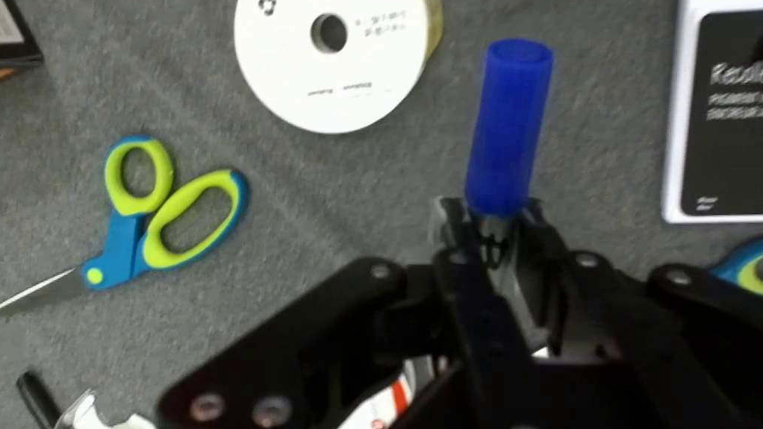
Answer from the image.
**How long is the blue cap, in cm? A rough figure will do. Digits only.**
5

